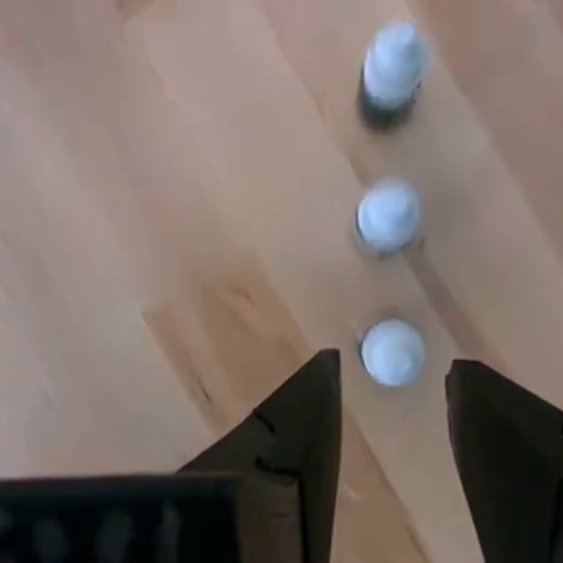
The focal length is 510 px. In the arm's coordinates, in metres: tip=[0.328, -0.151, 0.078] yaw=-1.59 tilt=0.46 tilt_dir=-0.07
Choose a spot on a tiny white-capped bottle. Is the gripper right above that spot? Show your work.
Tiny white-capped bottle: at (393, 351)
Where the gripper would land: (390, 369)
Error right in the image ≈ 0.001 m
Error up in the image ≈ 0.005 m
Image right, in the arm's axes = (cos(yaw), sin(yaw)) = (cos(-1.59), sin(-1.59)) = (-0.019, -1.000)
Image up, in the arm's axes = (-sin(yaw), cos(yaw)) = (1.000, -0.019)
Move = error right × image right + error up × image up = 0.001 × (-0.019, -1.000) + 0.005 × (1.000, -0.019) = (0.005, -0.001) m
Goal = tip + move = (0.328, -0.151) + (0.005, -0.001) = (0.333, -0.152) m
Length of the move = √(0.005² + (-0.001)²) = 0.005 m
Lined up (within 0.02 m)? 0.005 < 0.02, so yes
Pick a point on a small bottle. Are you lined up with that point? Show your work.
Small bottle: at (398, 55)
Where the gripper would land: (390, 369)
Error right in the image ≈ 0.002 m
Error up in the image ≈ 0.084 m
Image right, in the arm's axes = (cos(yaw), sin(yaw)) = (cos(-1.59), sin(-1.59)) = (-0.019, -1.000)
Image up, in the arm's axes = (-sin(yaw), cos(yaw)) = (1.000, -0.019)
Move = error right × image right + error up × image up = 0.002 × (-0.019, -1.000) + 0.084 × (1.000, -0.019) = (0.084, -0.004) m
Goal = tip + move = (0.328, -0.151) + (0.084, -0.004) = (0.412, -0.155) m
Length of the move = √(0.084² + (-0.004)²) = 0.084 m
Lined up (within 0.02 m)? 0.084 ≥ 0.02, so no
